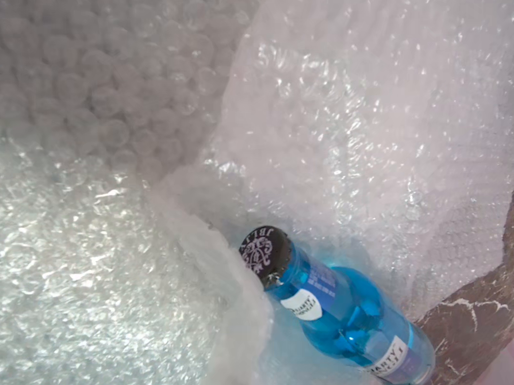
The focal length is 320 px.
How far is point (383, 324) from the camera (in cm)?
19.2
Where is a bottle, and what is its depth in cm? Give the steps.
Pixel: (354, 326)
Endpoints: (307, 338), (368, 278)
Size in the image = √((368 − 307)² + (338 − 278)²) = 86 px
Real size ≈ 4.9 cm
Depth = focal length × real size ÷ size in the image = 320 × 4.9 ÷ 86 = 18.2 cm
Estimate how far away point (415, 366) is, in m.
0.23
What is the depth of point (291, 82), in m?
0.15
